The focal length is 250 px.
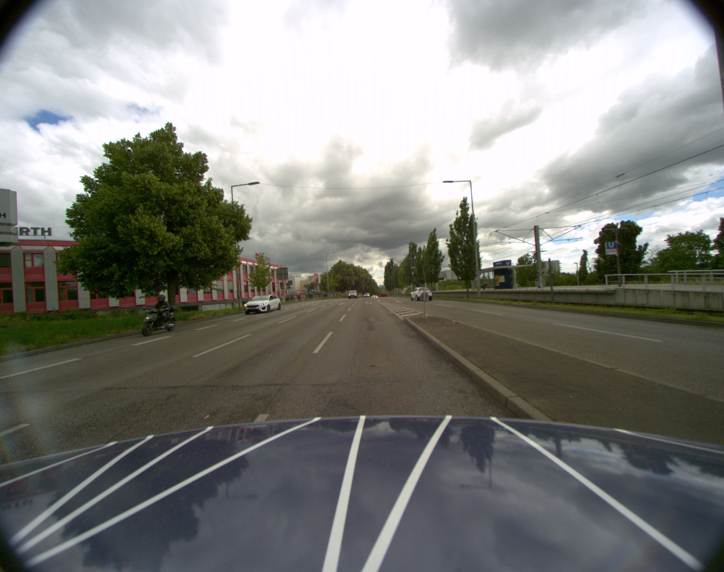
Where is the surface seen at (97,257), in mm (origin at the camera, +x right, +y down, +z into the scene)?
(-13260, -1565, 12673)

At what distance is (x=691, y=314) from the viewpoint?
1205 cm

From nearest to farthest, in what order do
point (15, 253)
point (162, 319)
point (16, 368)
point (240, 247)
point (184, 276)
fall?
point (16, 368) → point (162, 319) → point (184, 276) → point (240, 247) → point (15, 253)

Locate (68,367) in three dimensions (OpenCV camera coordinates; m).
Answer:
(-7.30, 1.94, 6.29)

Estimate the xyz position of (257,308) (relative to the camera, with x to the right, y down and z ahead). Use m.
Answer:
(-7.82, 1.47, 18.70)

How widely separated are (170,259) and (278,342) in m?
9.90

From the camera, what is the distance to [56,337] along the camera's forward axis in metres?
9.21

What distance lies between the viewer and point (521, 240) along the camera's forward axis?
25699mm

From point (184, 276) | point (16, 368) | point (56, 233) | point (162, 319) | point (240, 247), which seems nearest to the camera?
point (16, 368)

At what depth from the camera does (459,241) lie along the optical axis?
2579cm

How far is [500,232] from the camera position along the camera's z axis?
25.6 meters

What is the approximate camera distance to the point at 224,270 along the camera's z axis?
1941cm

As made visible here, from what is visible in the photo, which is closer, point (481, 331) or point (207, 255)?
point (481, 331)

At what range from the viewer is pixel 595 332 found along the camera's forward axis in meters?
8.05

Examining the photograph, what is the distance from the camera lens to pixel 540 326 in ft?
30.8

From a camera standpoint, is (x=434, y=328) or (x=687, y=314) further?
(x=687, y=314)

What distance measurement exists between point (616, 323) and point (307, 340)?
11285mm

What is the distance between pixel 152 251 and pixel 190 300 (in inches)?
992

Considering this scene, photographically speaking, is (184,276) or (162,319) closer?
(162,319)

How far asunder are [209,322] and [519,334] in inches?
640

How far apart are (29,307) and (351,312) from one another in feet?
105

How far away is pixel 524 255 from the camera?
4584 centimetres

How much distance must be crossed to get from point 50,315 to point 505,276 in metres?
48.9
